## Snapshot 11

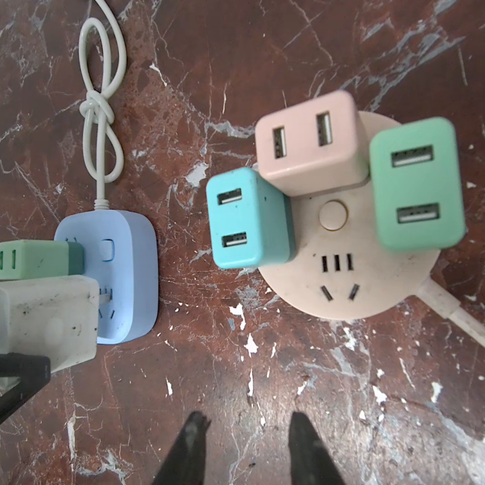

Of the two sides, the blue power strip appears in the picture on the left.
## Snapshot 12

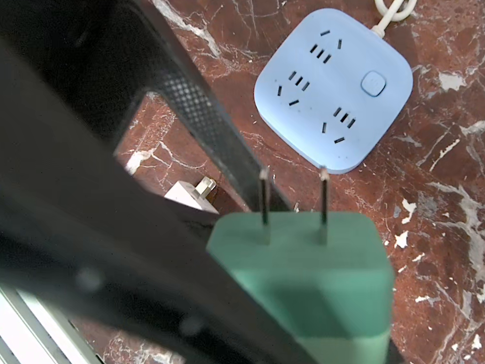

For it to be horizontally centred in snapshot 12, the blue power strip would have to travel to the left.
